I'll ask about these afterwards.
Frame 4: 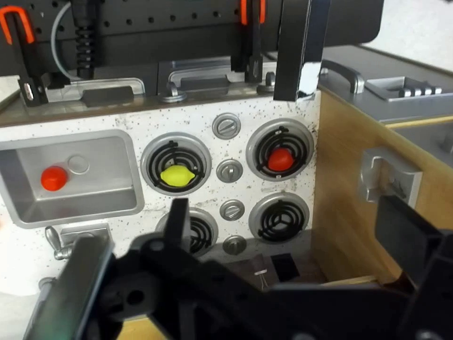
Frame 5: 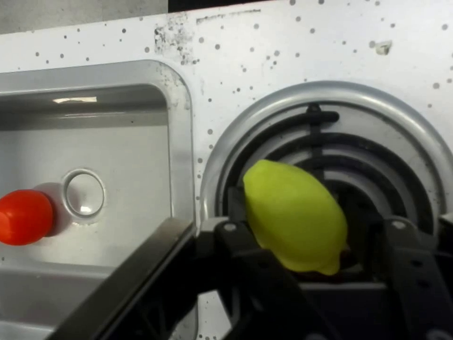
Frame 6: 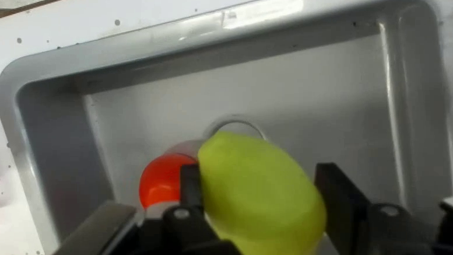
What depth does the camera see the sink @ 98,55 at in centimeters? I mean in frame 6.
approx. 23.2 centimetres

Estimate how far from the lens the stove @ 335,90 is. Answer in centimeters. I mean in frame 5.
approx. 17.2 centimetres

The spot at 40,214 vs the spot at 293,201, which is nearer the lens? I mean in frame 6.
the spot at 293,201

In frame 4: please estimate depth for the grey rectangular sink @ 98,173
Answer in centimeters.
approx. 71.9 centimetres

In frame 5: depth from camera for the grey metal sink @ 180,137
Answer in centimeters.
approx. 20.1 centimetres

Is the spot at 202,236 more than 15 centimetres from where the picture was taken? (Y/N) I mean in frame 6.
N

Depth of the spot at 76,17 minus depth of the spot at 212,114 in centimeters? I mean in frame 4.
approx. -24.7 centimetres

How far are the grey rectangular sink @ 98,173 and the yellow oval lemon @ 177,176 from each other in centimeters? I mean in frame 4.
approx. 19.7 centimetres

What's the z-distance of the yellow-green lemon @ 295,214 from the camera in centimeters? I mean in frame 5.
approx. 14.5 centimetres

